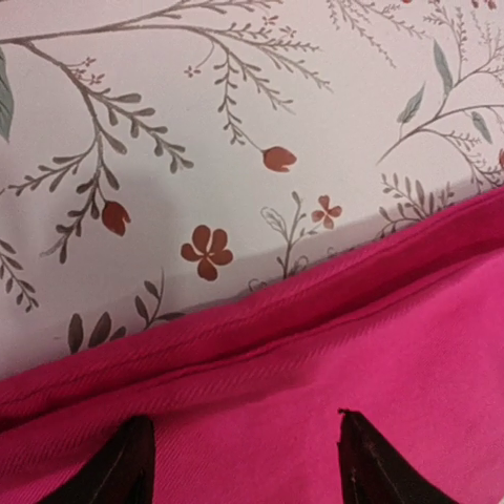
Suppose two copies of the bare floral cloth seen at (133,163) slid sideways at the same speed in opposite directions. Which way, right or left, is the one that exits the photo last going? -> right
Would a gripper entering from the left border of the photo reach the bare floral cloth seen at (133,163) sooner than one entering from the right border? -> yes
